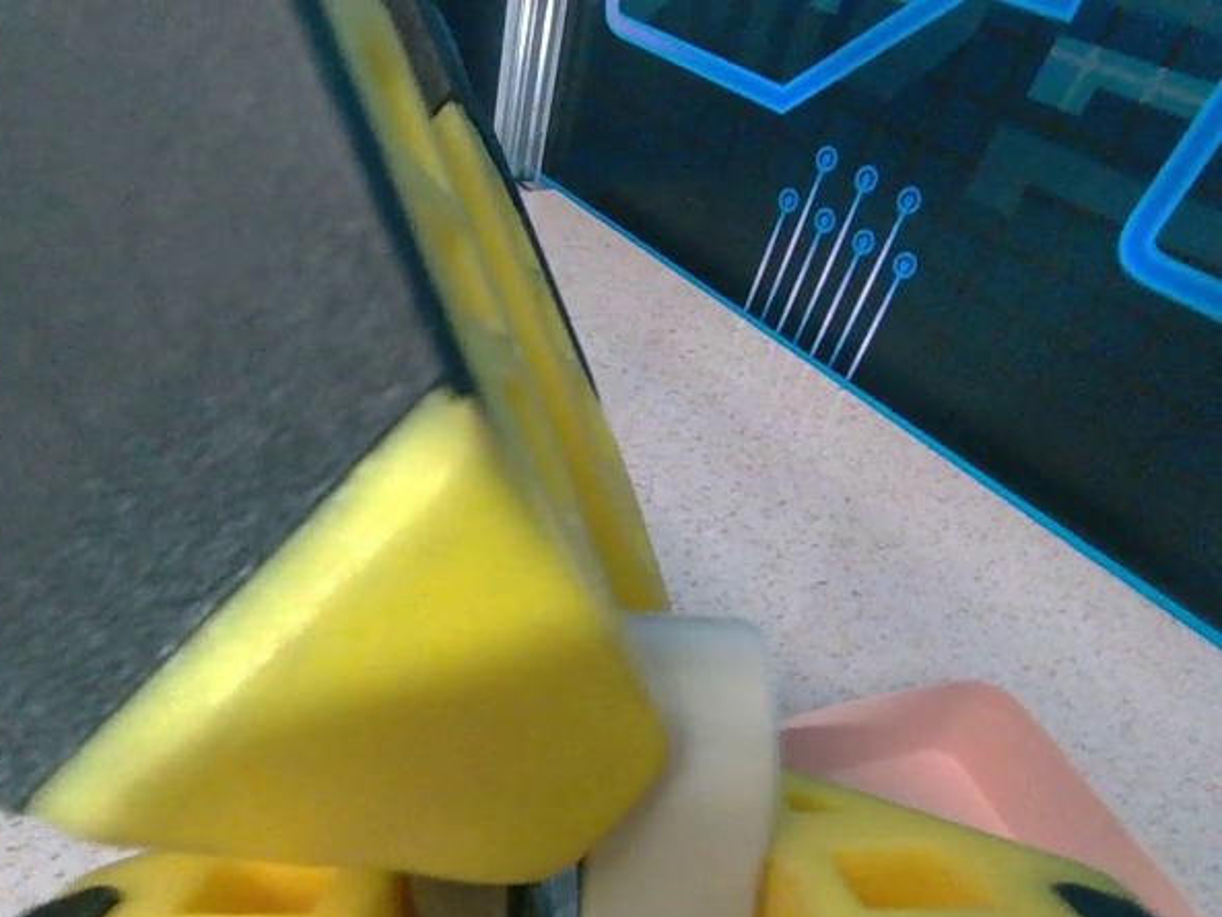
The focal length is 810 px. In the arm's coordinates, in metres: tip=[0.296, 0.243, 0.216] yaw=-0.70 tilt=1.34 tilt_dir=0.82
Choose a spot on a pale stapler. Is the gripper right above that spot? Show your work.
Pale stapler: pixel (695, 823)
Going straight down, the gripper lands at: (577, 802)
Offset right in the picture: about 0.004 m
Offset up in the picture: about -0.016 m
Picture right, in the arm's axes = (cos(yaw), sin(yaw)) = (cos(-0.70), sin(-0.70)) = (0.765, -0.644)
Picture up, in the arm's axes = (-sin(yaw), cos(yaw)) = (0.644, 0.765)
Move = offset right * picture right + offset up * picture up = 0.004 * (0.765, -0.644) + (-0.016) * (0.644, 0.765) = (-0.007, -0.015) m
New position = tip + move = (0.296, 0.243) + (-0.007, -0.015) = (0.289, 0.228) m
Length of the move = sqrt((-0.007)^2 + (-0.015)^2) = 0.017 m
Lined up (within 0.02 m)? 0.017 < 0.02, so yes
